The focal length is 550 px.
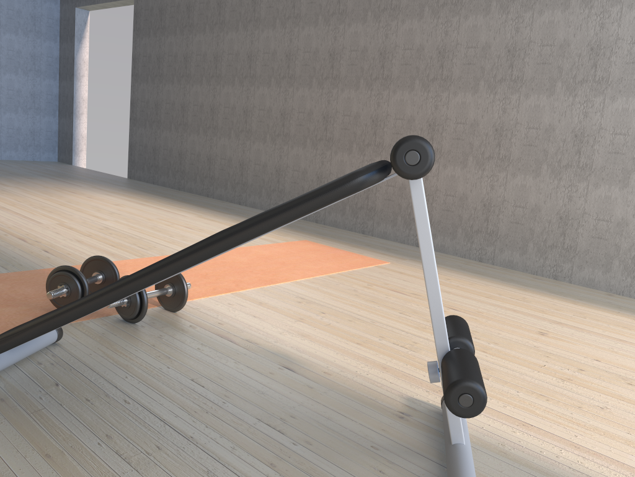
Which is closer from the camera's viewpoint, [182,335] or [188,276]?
[182,335]

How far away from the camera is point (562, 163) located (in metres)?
3.36

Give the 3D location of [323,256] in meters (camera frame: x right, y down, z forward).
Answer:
(0.04, 0.11, 3.43)

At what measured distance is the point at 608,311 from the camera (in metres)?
2.83

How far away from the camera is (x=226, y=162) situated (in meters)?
5.43

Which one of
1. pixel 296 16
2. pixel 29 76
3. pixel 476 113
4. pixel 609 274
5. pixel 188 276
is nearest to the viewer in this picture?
pixel 188 276

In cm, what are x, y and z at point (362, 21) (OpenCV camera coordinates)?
(35, -168, 425)

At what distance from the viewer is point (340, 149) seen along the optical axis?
4.49m

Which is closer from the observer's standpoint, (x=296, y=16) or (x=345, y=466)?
(x=345, y=466)

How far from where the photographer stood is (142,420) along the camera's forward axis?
53.5 inches

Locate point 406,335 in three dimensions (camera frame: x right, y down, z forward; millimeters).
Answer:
(349, 380, 2156)

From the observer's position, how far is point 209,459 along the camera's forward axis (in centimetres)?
122

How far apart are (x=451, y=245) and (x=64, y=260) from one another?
2488mm

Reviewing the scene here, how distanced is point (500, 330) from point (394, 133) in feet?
7.09

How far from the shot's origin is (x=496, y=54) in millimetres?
3581

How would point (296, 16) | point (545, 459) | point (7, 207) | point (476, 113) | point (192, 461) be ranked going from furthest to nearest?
point (296, 16) → point (7, 207) → point (476, 113) → point (545, 459) → point (192, 461)

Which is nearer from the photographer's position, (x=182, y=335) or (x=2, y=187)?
(x=182, y=335)

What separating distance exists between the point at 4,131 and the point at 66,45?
4.67 ft

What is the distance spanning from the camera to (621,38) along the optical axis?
3107mm

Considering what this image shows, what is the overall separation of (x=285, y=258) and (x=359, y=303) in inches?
33.3

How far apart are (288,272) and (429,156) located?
1983mm

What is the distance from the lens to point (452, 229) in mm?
3874

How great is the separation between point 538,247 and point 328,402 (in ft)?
7.92
